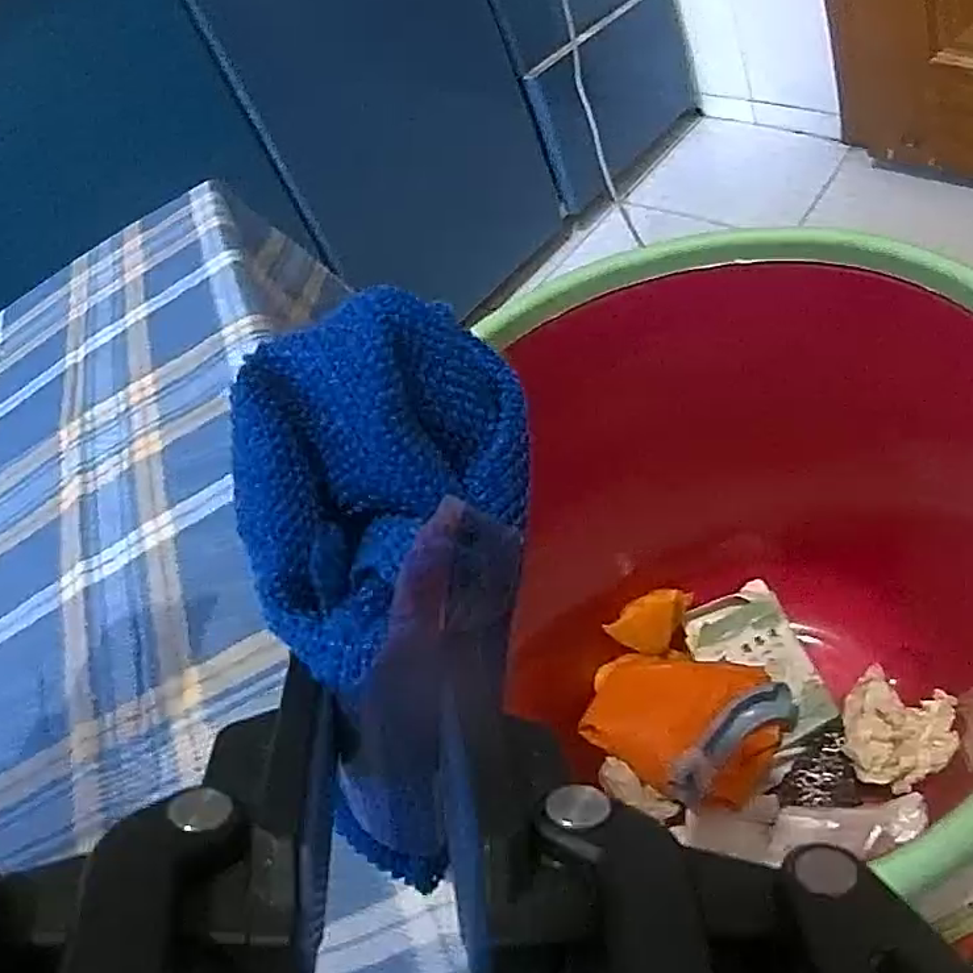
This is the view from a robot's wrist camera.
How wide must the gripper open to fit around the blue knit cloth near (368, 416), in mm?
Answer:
approximately 37 mm
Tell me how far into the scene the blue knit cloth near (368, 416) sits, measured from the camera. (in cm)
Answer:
approximately 11.8 cm
